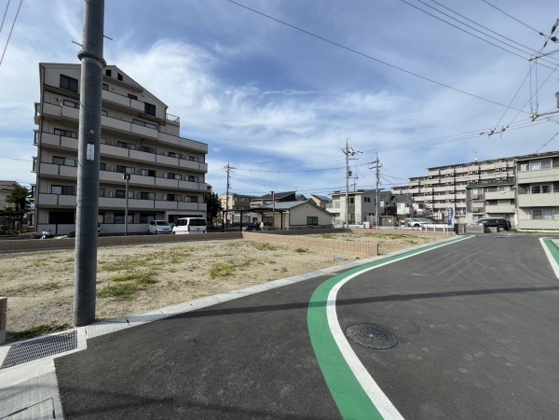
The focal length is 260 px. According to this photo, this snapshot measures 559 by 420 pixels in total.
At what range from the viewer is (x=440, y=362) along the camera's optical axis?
2.99m

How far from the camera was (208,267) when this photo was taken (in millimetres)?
8969

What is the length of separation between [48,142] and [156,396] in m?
26.9

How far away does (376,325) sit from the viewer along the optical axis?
4062 millimetres

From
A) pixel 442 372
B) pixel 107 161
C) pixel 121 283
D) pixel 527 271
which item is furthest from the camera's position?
pixel 107 161

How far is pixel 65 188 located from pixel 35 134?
535 cm

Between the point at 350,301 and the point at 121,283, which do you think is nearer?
the point at 350,301

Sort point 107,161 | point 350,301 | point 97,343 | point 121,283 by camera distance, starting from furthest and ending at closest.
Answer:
point 107,161
point 121,283
point 350,301
point 97,343

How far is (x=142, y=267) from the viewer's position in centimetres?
866

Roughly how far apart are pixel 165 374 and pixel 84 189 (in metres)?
2.93

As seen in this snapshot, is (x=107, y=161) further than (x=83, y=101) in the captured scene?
Yes

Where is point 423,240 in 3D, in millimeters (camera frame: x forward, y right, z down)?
(21656, 12067, 2538)

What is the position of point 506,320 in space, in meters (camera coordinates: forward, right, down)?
(4.28, 3.76, 1.83)

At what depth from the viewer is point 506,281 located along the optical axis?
23.5 feet

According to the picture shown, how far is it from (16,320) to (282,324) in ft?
13.9

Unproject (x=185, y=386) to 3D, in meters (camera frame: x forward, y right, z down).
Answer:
(2.49, -0.90, 1.70)

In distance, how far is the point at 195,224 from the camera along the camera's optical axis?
2162 cm

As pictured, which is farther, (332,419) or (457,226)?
(457,226)

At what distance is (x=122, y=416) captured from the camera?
82.7 inches

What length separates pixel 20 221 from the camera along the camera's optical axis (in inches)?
1218

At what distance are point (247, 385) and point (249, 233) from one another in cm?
1846

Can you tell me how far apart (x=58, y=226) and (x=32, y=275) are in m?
18.7

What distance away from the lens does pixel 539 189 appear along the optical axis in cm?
3055
